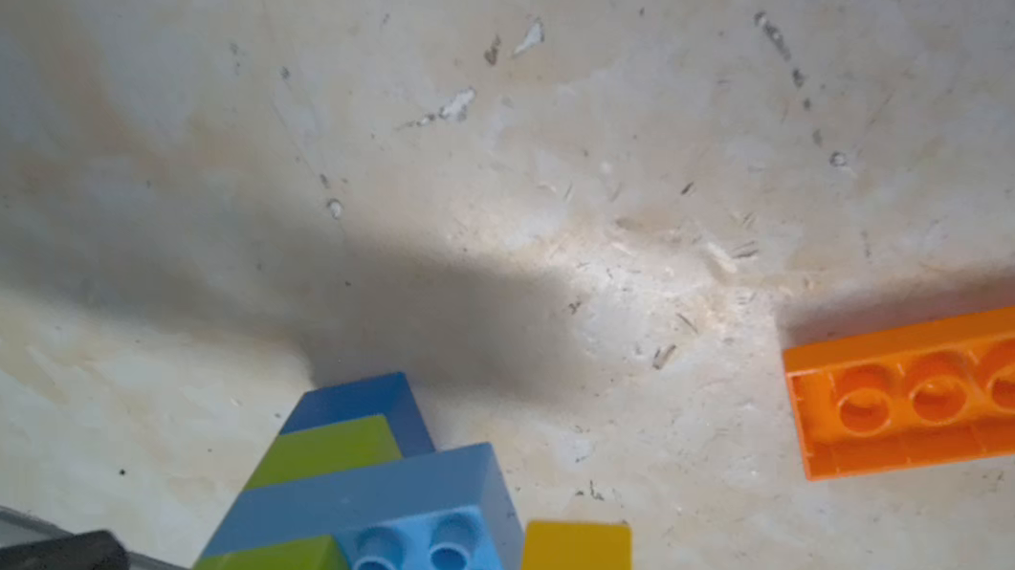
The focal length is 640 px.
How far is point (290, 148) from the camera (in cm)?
16.0
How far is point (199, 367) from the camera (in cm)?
19.9
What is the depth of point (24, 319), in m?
0.202
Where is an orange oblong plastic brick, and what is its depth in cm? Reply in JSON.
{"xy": [969, 386], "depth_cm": 14.6}
